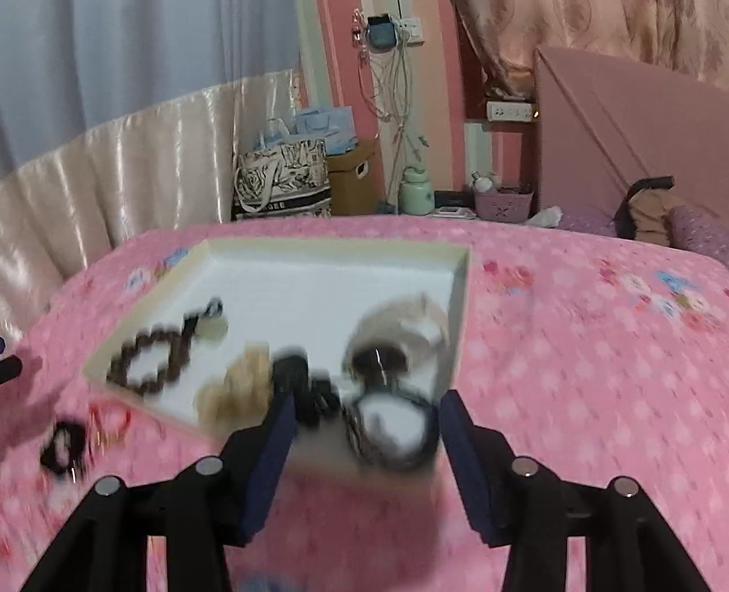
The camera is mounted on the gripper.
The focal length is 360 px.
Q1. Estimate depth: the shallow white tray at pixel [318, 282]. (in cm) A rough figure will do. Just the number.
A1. 37

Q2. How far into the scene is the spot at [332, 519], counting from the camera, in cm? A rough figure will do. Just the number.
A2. 18

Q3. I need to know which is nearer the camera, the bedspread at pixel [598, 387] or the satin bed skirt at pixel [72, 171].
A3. bedspread

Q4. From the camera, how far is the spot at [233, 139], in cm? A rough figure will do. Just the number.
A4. 74

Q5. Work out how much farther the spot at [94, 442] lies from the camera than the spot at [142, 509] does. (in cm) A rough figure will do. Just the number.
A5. 16

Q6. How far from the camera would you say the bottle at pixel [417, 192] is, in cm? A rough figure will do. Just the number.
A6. 115

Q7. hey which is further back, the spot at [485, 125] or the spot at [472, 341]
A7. spot at [485, 125]

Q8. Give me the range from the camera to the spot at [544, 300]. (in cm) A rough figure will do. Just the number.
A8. 29

